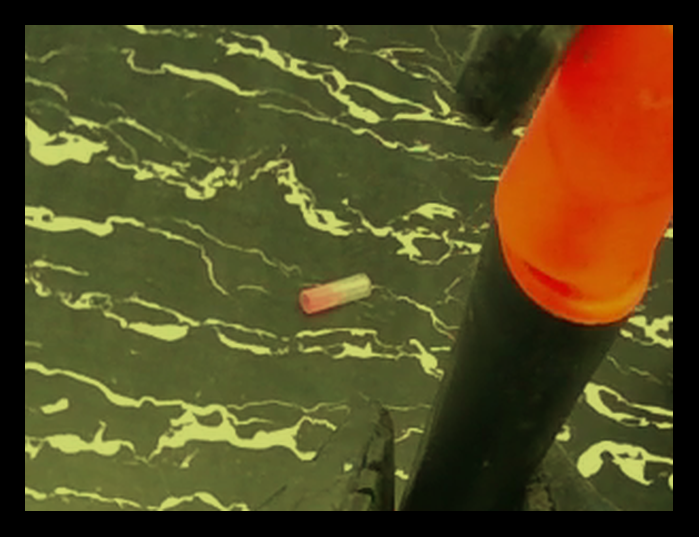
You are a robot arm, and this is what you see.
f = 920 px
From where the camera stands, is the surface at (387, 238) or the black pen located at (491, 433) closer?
The black pen located at (491, 433)
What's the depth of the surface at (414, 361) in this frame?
Approximately 49.7 cm
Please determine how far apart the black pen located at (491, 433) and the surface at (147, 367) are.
Approximately 37.1 cm
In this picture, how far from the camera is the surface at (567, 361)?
Approximately 9.1 cm
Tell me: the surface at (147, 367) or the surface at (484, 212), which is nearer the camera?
The surface at (147, 367)
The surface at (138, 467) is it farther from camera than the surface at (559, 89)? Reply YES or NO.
YES
